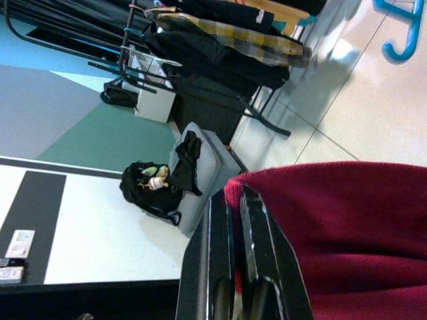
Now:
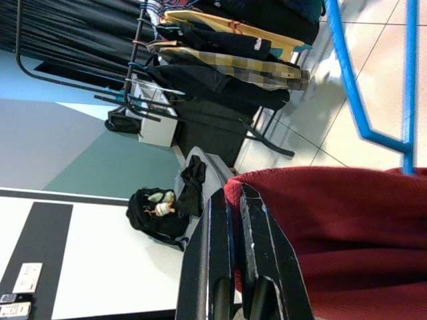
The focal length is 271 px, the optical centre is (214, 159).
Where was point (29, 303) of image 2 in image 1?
[22, 268]
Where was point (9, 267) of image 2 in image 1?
[2, 233]
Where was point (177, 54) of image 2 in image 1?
[176, 21]
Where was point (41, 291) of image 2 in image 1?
[34, 256]
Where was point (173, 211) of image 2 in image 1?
[167, 185]
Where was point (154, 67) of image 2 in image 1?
[151, 34]
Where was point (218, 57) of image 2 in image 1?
[218, 27]
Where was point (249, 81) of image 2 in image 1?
[249, 55]
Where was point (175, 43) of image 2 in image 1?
[174, 9]
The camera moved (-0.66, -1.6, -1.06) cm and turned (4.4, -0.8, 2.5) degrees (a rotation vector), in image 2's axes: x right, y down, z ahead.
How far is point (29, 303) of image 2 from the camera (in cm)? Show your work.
Same point in image 1: (22, 268)
Lens distortion: small
With the camera's turn undone = (22, 268) rotated by (-4.4, 0.8, -2.5) degrees = (26, 300)
Shift in x = 26 − 29 = -3 px, too small to triangulate
Depth ≈ 104.3 cm
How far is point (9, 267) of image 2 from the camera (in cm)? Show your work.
Same point in image 1: (2, 233)
Lens distortion: small
With the camera's turn undone = (2, 233) rotated by (-4.4, 0.8, -2.5) degrees = (7, 264)
Shift in y = 264 − 267 = -3 px, too small to triangulate
Depth ≈ 114.8 cm
